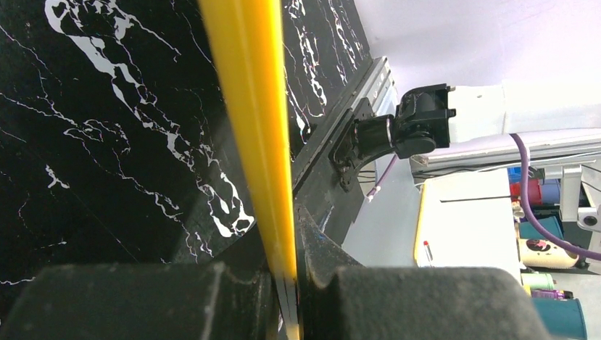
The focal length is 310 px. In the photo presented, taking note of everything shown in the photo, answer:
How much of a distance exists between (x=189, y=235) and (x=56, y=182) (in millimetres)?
96

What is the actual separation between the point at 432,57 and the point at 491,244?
8.437 feet

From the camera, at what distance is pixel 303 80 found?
41.2 cm

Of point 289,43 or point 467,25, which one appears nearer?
point 289,43

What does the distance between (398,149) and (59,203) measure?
1.329ft

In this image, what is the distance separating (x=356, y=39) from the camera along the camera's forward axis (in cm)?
59.1

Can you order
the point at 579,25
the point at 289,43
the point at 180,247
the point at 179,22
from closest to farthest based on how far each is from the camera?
1. the point at 180,247
2. the point at 179,22
3. the point at 289,43
4. the point at 579,25

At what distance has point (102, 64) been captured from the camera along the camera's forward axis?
200mm

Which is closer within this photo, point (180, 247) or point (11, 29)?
point (11, 29)

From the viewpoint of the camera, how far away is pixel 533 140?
0.693 meters

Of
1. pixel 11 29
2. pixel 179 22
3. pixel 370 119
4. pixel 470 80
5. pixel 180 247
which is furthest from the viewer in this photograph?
pixel 470 80

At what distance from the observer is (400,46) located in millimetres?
685

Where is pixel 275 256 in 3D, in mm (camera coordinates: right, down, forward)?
(-6, 21, 76)

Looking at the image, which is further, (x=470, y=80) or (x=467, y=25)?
(x=470, y=80)

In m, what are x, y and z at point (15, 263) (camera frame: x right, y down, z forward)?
(-0.144, 0.047, 0.152)

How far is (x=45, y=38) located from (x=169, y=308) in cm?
21.6

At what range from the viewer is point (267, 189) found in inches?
2.40

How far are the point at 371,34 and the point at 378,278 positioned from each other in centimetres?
73.6

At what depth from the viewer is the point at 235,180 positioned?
0.287 m

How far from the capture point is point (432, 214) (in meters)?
0.882

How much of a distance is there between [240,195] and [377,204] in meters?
0.351

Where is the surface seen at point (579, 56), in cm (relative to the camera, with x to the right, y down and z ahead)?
(51.2, -20.9, 58.4)

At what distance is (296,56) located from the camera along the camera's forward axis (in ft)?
1.334
